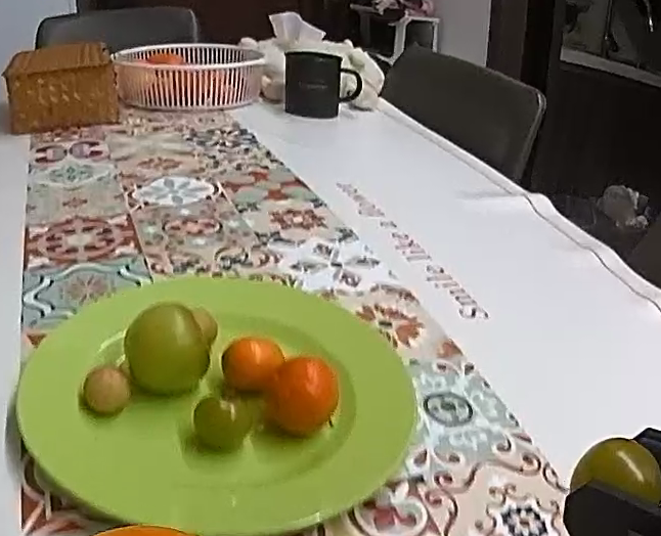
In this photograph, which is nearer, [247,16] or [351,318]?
[351,318]

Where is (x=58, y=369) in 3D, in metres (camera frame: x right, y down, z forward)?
(-0.152, 0.055, 0.327)

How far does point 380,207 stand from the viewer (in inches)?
25.63

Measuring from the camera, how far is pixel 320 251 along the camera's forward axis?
1.770 feet

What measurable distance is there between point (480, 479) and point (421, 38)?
2.110 m

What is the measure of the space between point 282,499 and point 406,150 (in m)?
0.649

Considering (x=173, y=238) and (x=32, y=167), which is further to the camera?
(x=32, y=167)

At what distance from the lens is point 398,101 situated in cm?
108.1

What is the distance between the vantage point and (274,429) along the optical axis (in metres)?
0.327

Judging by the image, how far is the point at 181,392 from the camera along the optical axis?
1.123ft

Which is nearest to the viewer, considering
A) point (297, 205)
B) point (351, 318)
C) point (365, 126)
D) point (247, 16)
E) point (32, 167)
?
point (351, 318)

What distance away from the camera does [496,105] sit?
2.940 ft

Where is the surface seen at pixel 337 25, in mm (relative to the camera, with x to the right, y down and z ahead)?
(80, -932, 2314)

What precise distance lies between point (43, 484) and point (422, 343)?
0.265 metres

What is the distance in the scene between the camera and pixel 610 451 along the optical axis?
0.157m

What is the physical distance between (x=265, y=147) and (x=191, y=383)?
505mm

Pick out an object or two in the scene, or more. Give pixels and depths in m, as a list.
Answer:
- black mug [314,82]: 0.933 m
- white basket [188,74]: 0.914 m
- wicker box [60,86]: 0.808 m
- green plate [353,457]: 0.303 m

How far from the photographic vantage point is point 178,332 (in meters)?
0.326
